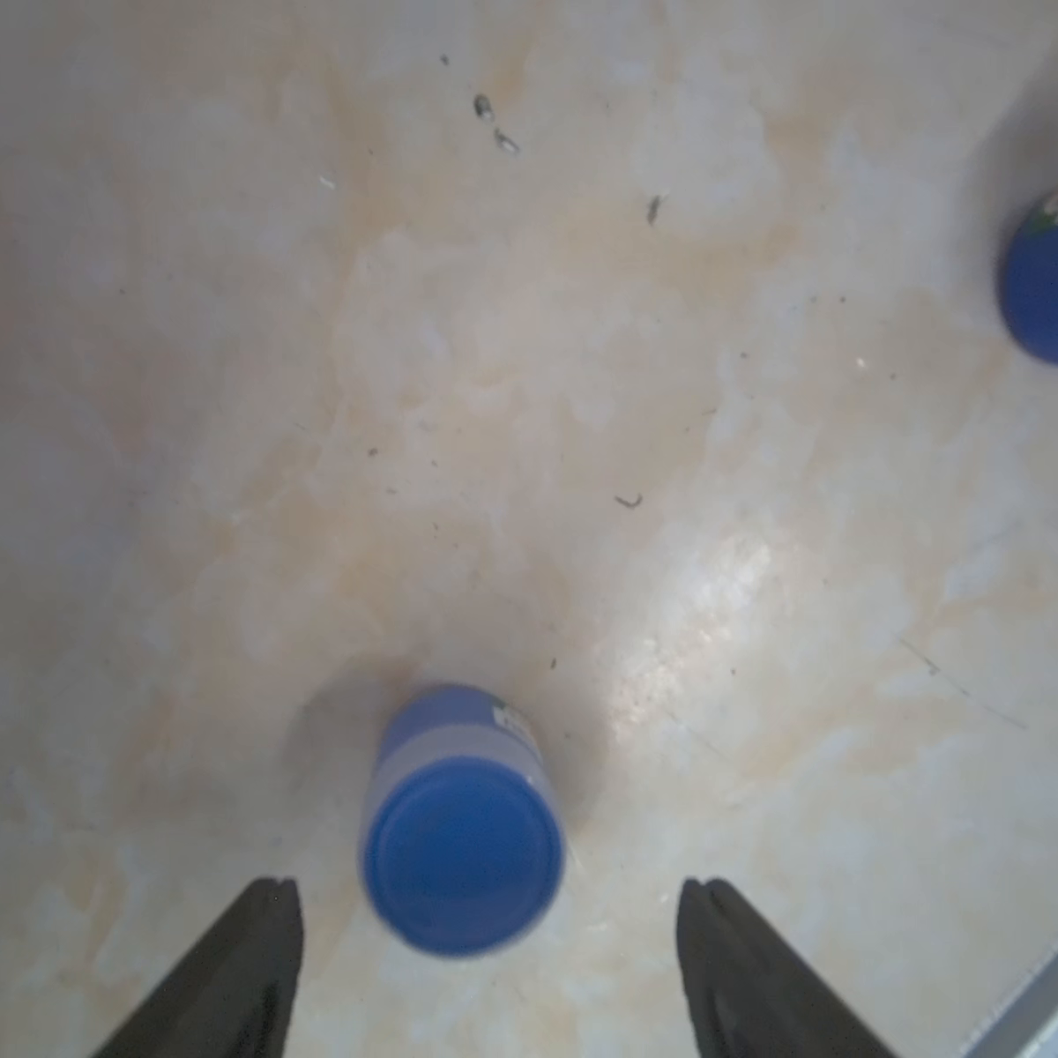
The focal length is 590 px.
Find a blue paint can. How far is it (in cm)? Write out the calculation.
Position in the image: (461, 825)
Endpoints: (361, 821), (559, 821)
Size in pixels = 559 - 361 = 198 px
Physical size ≈ 2.9 cm
Depth = focal length × physical size / size in pixels = 590 × 2.9 / 198 = 8.6 cm
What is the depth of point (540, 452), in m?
0.110
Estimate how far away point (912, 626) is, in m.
0.117
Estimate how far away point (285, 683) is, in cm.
11.3
